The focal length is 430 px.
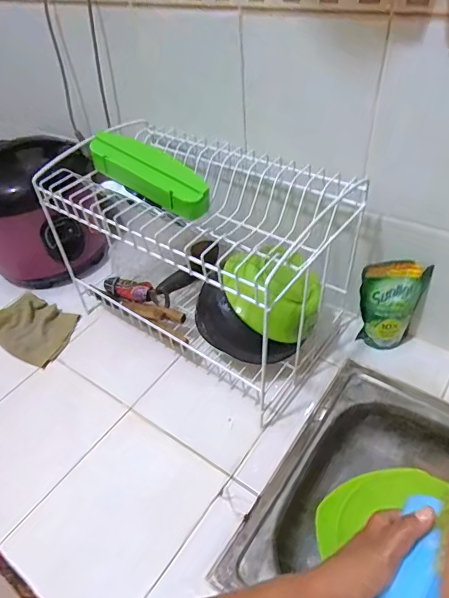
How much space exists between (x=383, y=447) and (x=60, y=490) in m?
0.500

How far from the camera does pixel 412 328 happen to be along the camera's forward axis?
2.405 feet

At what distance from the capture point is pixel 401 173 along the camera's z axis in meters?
0.591

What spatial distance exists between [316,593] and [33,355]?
635mm

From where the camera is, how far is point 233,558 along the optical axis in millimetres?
520

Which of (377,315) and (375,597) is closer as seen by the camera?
(375,597)

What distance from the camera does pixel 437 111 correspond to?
518mm

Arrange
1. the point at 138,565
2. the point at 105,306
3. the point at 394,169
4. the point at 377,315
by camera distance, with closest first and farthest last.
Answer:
the point at 138,565 → the point at 394,169 → the point at 377,315 → the point at 105,306

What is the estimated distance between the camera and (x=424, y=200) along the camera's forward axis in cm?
59.7

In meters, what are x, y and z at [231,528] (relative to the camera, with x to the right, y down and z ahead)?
(0.009, 0.293, 0.545)

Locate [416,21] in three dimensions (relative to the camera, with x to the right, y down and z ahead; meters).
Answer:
(0.209, -0.303, 0.465)

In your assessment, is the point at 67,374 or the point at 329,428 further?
the point at 67,374

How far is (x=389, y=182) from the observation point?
0.606 metres

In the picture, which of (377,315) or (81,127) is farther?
(81,127)

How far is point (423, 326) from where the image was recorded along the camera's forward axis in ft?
2.391

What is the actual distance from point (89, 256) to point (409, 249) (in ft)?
1.973

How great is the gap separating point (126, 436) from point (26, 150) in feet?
1.763

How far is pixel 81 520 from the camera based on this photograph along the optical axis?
1.843 feet

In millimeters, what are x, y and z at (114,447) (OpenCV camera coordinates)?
(-162, 219, 631)

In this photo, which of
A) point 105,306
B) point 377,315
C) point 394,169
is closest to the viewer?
point 394,169

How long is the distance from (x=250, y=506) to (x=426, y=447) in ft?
1.035

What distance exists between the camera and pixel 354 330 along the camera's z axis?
0.765 metres

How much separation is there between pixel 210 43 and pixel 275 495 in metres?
0.698
